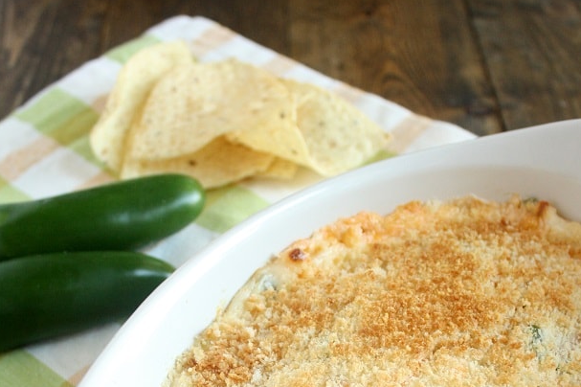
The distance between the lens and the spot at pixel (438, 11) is 63.3 centimetres.
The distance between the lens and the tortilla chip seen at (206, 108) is 53.6 centimetres.
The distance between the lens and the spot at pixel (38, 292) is 46.7 centimetres.
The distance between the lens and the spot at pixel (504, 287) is 43.1 centimetres.
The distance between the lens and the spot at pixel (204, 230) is 52.1 centimetres.
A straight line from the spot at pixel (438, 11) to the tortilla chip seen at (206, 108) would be 16.2 centimetres long.
